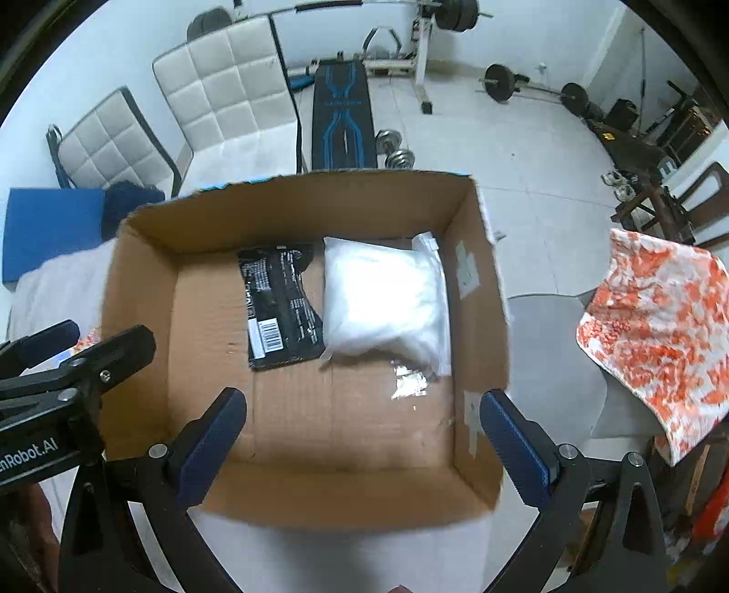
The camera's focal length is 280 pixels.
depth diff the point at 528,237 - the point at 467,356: 0.806 meters
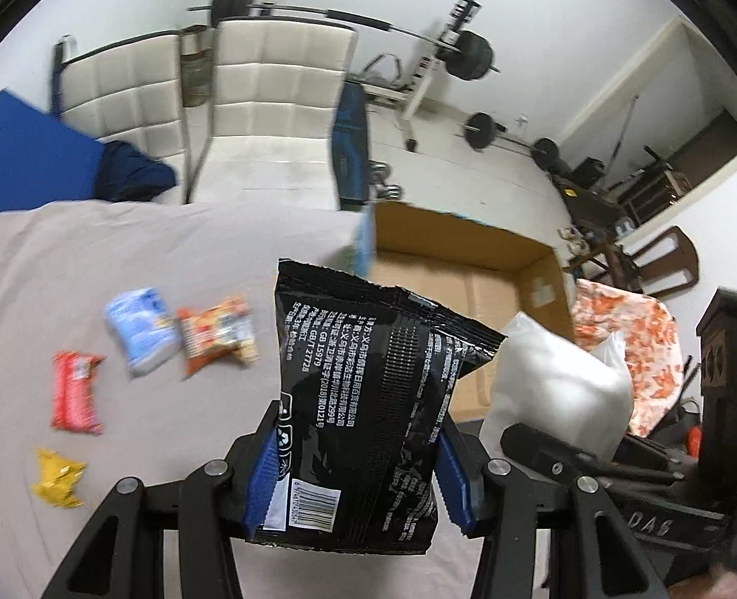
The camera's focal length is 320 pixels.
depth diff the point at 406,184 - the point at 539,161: -0.644 meters
